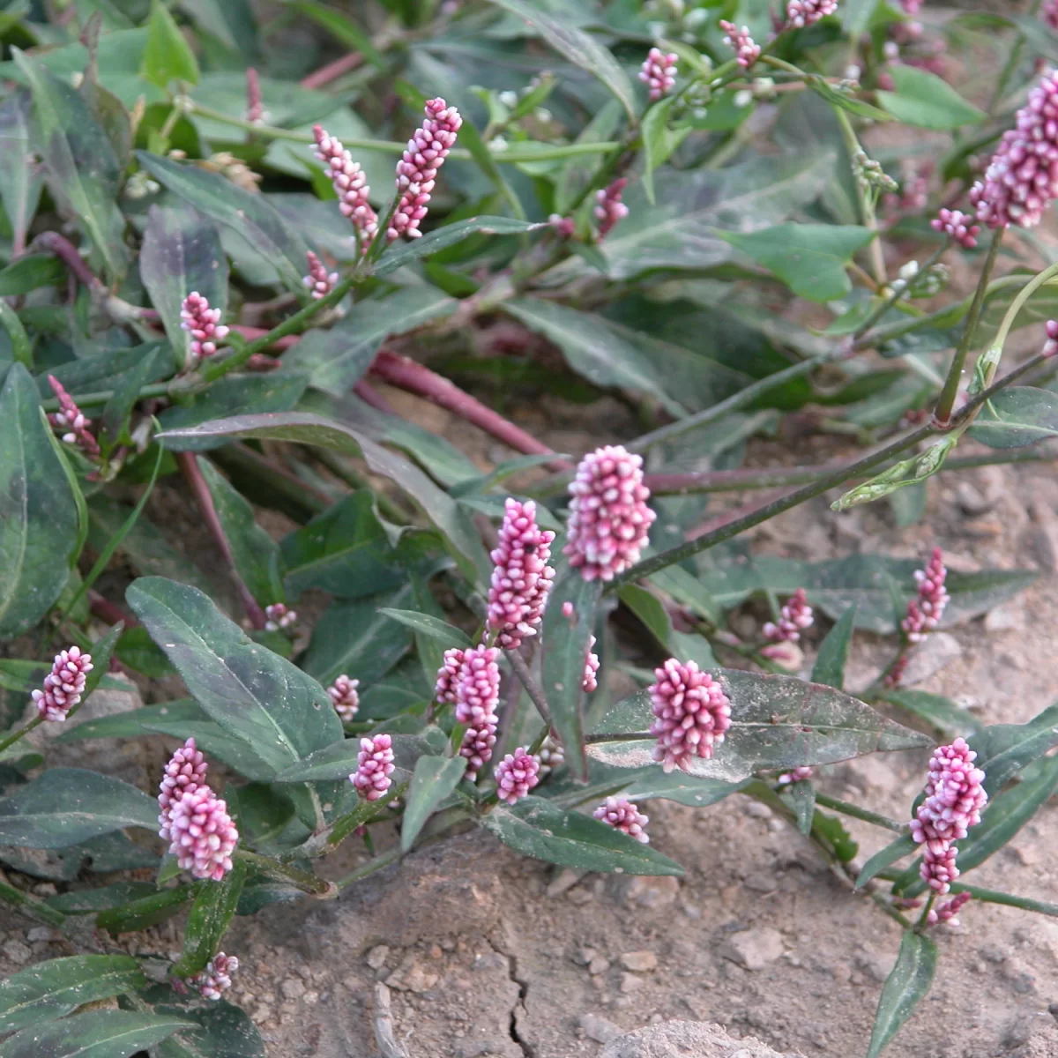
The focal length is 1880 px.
The straight-line distance between the small rock located at (753, 947) and the lance-shaped leaf located at (763, 729) is 2.1 in.
From where the picture was taken, the pink flower cluster located at (947, 811) is about 10.7 in away.
Of the pair the pale pink flower located at (519, 575) and the spot at pixel (794, 252), the one farther out is the spot at pixel (794, 252).
The nearer to the camera, of the spot at pixel (865, 324) and the lance-shaped leaf located at (763, 729), is the lance-shaped leaf located at (763, 729).
The range from the camera to the reddish stem located at (218, 532) is 13.6 in.
